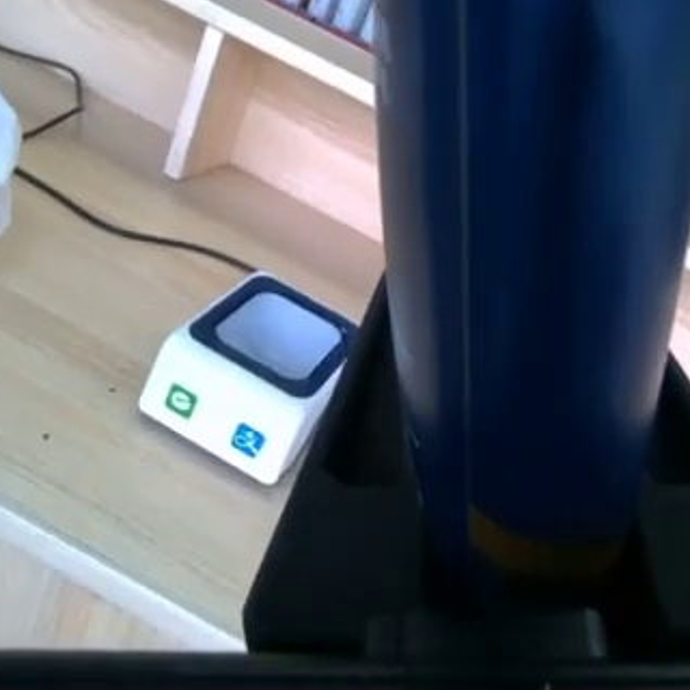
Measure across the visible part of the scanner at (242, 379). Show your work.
Physical size ≈ 11.6 cm
Edges: (203, 448), (295, 289)
Size in the image = sqrt((295 - 203)^2 + (448 - 289)^2) = 184 px
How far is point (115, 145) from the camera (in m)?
0.699
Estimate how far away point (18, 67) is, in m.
0.756
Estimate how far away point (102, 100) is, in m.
0.775
